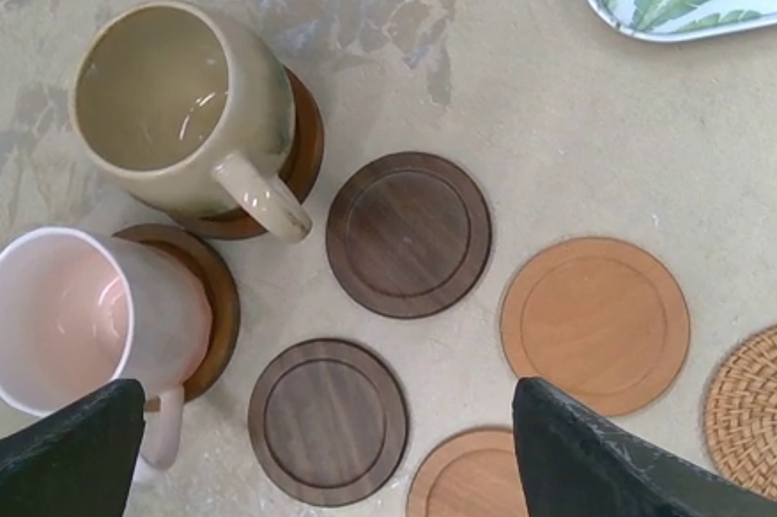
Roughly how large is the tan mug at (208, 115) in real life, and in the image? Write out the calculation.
Actual size ≈ 10.4 cm
Edges: (76, 84), (293, 136)
Size in the image = sqrt((293 - 76)^2 + (136 - 84)^2) = 223 px
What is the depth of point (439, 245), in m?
0.36
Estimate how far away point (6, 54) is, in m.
0.45
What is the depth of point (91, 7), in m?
0.44
